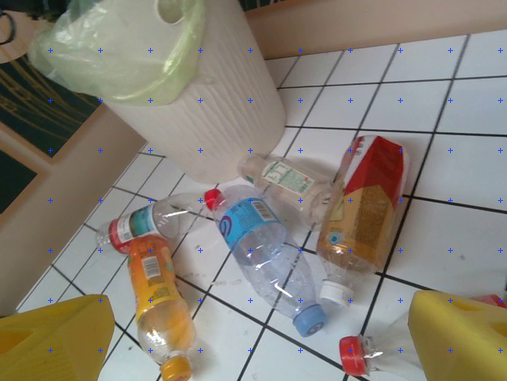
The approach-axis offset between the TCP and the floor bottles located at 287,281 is 17.5 centimetres.
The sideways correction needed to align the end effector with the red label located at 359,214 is 10.1 centimetres to the right.
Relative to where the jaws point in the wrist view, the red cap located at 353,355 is 16.0 centimetres down.
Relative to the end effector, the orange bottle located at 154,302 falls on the left.
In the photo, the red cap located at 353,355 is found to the right of the gripper.
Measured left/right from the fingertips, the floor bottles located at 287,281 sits 3.1 centimetres to the right.
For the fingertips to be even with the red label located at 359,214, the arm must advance 19.6 centimetres.
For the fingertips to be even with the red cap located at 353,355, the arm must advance 10.1 centimetres.
